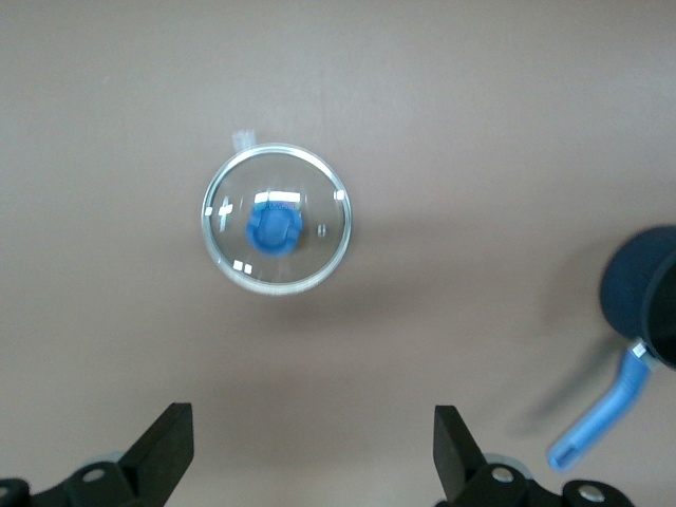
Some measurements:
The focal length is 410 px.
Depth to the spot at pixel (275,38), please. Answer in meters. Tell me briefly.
The estimated depth of the spot at pixel (275,38) from the camera is 0.433 m.
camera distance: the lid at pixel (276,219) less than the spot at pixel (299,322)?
yep
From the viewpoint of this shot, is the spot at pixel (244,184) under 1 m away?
yep
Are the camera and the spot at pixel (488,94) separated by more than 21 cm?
yep
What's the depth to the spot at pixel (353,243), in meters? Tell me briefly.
Looking through the camera, the spot at pixel (353,243) is about 0.491 m away.
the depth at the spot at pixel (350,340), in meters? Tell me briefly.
In camera coordinates, the spot at pixel (350,340) has a depth of 0.520 m.
